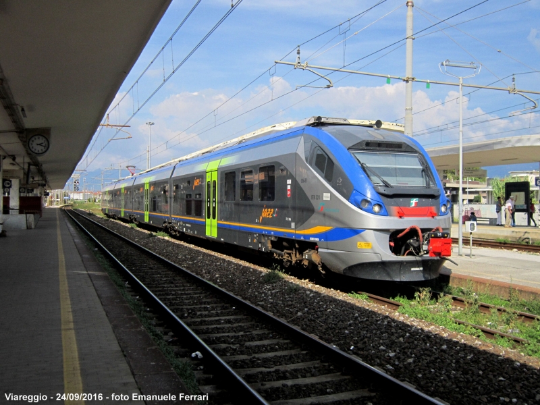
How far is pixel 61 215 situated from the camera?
52.8 meters

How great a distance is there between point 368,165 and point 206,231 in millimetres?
8242

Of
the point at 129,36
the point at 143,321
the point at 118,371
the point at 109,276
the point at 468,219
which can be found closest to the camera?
the point at 118,371

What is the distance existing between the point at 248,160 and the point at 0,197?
17.5m

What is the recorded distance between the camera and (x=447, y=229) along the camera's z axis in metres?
8.88

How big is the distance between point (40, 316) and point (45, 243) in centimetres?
1329

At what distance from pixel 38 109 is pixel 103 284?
7.60 meters

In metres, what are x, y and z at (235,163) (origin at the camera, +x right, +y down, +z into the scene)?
(-0.96, -1.07, 13.26)

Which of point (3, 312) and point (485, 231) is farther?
point (485, 231)

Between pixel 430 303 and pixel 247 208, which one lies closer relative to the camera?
pixel 430 303

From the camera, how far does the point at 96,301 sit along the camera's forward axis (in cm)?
796

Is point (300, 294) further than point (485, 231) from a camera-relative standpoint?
No

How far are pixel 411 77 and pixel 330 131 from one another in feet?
17.0

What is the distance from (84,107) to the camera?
1466 cm

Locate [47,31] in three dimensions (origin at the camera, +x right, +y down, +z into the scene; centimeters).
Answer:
(-373, -287, 805)

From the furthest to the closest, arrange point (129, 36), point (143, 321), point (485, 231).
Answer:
1. point (485, 231)
2. point (129, 36)
3. point (143, 321)

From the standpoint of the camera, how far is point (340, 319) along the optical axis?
7.18m

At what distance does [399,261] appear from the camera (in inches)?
323

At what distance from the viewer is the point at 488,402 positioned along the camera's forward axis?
4.41 metres

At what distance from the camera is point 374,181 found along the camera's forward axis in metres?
8.41

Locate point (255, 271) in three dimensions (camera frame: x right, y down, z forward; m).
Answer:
(-0.35, 1.67, 11.60)

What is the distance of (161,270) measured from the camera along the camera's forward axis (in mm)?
12555

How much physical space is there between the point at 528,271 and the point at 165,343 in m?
9.16
